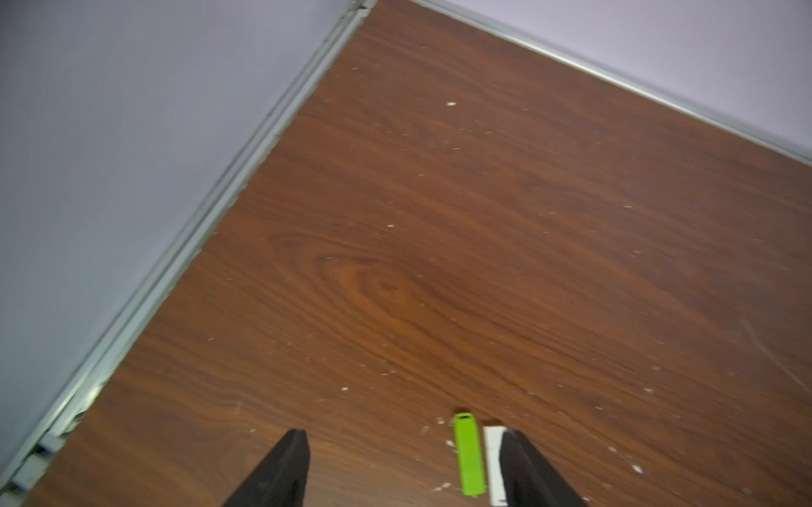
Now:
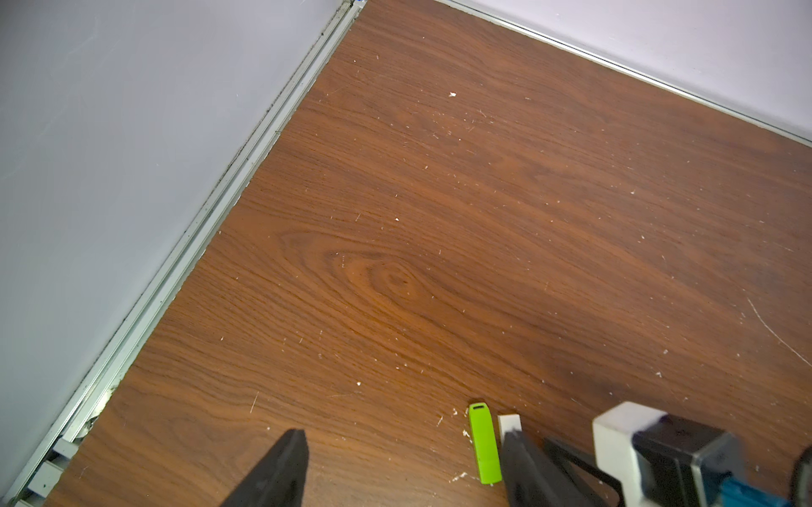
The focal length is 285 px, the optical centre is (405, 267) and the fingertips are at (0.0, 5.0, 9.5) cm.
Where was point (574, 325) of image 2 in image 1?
[563, 337]
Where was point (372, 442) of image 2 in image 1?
[356, 448]
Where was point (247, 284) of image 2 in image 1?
[239, 285]
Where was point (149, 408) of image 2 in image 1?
[136, 406]
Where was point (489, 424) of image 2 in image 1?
[474, 434]
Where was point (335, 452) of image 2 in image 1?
[319, 457]
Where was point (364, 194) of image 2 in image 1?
[359, 199]
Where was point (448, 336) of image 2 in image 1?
[436, 345]
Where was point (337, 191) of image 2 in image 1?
[332, 196]
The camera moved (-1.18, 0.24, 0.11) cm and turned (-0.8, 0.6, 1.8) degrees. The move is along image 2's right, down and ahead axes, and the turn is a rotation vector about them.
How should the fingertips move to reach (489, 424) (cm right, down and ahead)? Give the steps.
In image 1: (474, 434)
Lens distortion: small
With the camera's turn undone = (474, 434) rotated by (0.8, -0.6, -1.8) degrees = (475, 426)
Disparity in x = 475 − 489 = -14 px
Pixels from centre = 475 − 405 = 70 px
Depth = (focal length × move right − pixels from centre × move ahead) ÷ disparity = (285 × (-1.18) − 70 × 0.11) ÷ (-14) = (-336.3 − 7.7) ÷ (-14) = -344 ÷ (-14) = 24.6 cm
Right of the camera ≈ 7.2 cm
Down from the camera ≈ 12.7 cm
Offset = (right, down, depth) − fingertips = (7.2, 12.7, 24.6) − (0.0, 5.0, 9.5) = (7.2, 7.7, 15.1) cm
Between the fingers? no
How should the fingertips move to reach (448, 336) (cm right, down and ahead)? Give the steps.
In image 1: (436, 345)
Lens distortion: small
With the camera's turn undone = (436, 345) rotated by (0.8, -0.6, -1.8) degrees = (435, 340)
Disparity in x = 435 − 448 = -13 px
Pixels from centre = 435 − 405 = 30 px
Depth = (focal length × move right − pixels from centre × move ahead) ÷ disparity = (285 × (-1.18) − 30 × 0.11) ÷ (-13) = (-336.3 − 3.3) ÷ (-13) = -339.6 ÷ (-13) = 26.1 cm
Right of the camera ≈ 3.9 cm
Down from the camera ≈ 6.0 cm
Offset = (right, down, depth) − fingertips = (3.9, 6.0, 26.1) − (0.0, 5.0, 9.5) = (3.9, 1.0, 16.6) cm
Between the fingers? no
